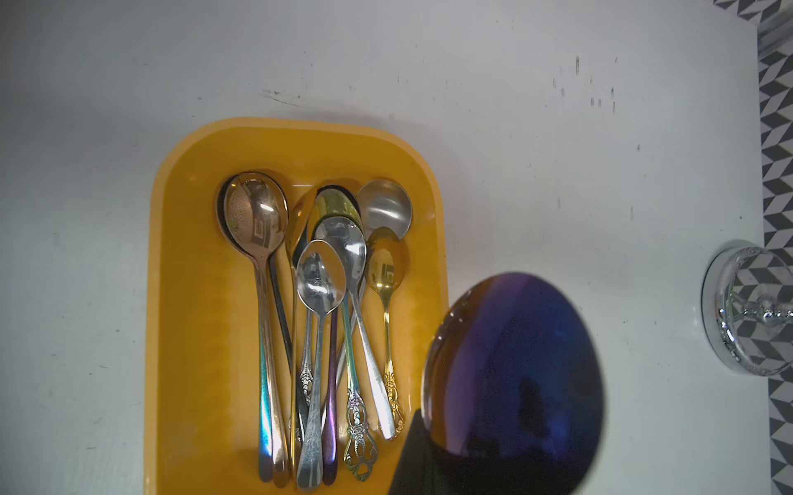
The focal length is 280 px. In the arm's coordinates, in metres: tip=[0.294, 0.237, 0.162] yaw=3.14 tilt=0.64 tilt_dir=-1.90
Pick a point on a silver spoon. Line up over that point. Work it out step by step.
Silver spoon: pixel (320, 270)
Going straight down, the gripper lands at: (375, 344)
Error right in the picture ≈ -0.045 m
Error up in the picture ≈ 0.055 m
Picture right, in the arm's axes = (cos(yaw), sin(yaw)) = (cos(3.14), sin(3.14)) = (-1.000, 0.002)
Picture up, in the arm's axes = (-sin(yaw), cos(yaw)) = (-0.002, -1.000)
Move = error right · picture right + error up · picture up = -0.045 · (-1.000, 0.002) + 0.055 · (-0.002, -1.000) = (0.045, -0.055) m
New position = tip + move = (0.294, 0.237) + (0.045, -0.055) = (0.339, 0.182) m
Length of the move = √(0.045² + (-0.055)²) = 0.071 m
Lined up before moving (within 0.02 m)? 0.071 ≥ 0.02, so no
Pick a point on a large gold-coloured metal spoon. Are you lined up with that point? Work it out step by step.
Large gold-coloured metal spoon: pixel (386, 267)
Going straight down, the gripper lands at: (375, 344)
Error right in the picture ≈ 0.007 m
Error up in the picture ≈ 0.061 m
Picture right, in the arm's axes = (cos(yaw), sin(yaw)) = (cos(3.14), sin(3.14)) = (-1.000, 0.002)
Picture up, in the arm's axes = (-sin(yaw), cos(yaw)) = (-0.002, -1.000)
Move = error right · picture right + error up · picture up = 0.007 · (-1.000, 0.002) + 0.061 · (-0.002, -1.000) = (-0.007, -0.061) m
New position = tip + move = (0.294, 0.237) + (-0.007, -0.061) = (0.287, 0.176) m
Length of the move = √((-0.007)² + (-0.061)²) = 0.061 m
Lined up (within 0.02 m)? 0.061 ≥ 0.02, so no
